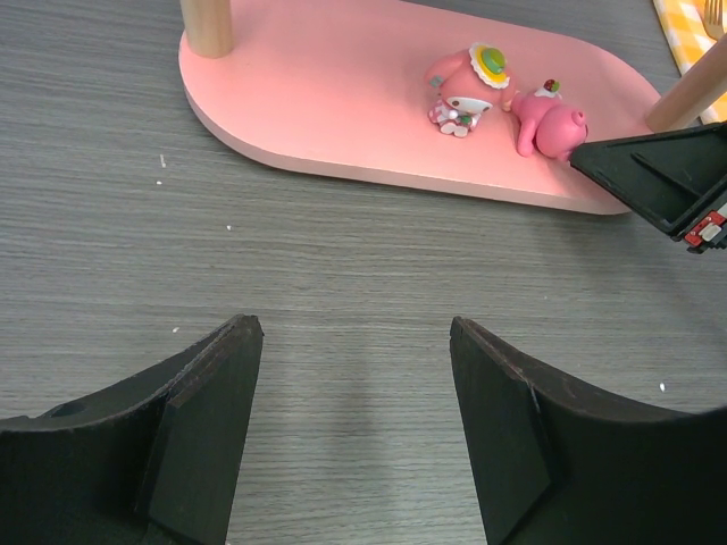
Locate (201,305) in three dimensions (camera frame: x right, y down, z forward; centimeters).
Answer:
(-9.5, 1.8, 26.0)

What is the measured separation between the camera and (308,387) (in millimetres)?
252

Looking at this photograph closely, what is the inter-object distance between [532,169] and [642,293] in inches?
4.83

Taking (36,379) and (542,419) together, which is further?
(36,379)

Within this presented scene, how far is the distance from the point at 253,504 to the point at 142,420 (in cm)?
17.9

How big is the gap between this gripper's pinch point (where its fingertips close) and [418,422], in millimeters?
130

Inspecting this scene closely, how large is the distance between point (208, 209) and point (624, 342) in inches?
11.54

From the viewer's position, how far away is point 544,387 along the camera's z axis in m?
0.086

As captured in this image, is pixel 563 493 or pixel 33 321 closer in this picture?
pixel 563 493

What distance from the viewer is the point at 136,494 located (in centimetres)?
6.9

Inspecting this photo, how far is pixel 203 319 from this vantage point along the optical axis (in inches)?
10.13

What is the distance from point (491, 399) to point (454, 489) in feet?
0.540

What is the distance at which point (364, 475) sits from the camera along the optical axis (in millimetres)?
238

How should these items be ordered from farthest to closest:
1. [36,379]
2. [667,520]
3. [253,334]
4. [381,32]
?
[381,32] → [36,379] → [253,334] → [667,520]

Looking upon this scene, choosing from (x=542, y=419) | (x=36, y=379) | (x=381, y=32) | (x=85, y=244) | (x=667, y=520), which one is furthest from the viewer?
(x=381, y=32)

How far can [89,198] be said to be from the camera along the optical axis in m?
0.275

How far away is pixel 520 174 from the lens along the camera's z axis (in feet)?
1.017

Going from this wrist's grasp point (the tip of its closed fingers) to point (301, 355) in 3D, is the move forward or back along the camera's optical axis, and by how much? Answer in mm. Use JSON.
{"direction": "forward", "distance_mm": 110}

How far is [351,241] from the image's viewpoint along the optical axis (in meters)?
0.297

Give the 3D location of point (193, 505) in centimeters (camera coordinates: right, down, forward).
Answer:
(-3.5, 4.8, 9.2)

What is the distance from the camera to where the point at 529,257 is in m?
0.319

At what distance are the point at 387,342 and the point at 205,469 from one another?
0.181 meters

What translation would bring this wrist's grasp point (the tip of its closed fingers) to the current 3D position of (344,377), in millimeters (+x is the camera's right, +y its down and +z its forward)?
(-8, 41, 109)

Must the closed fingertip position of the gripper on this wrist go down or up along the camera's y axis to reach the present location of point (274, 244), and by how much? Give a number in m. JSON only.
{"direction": "up", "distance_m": 0.038}

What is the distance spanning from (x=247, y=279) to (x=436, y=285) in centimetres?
12.2

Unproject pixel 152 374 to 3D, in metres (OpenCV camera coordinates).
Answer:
(-0.046, 0.021, 0.095)

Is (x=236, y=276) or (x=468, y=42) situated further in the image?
(x=468, y=42)
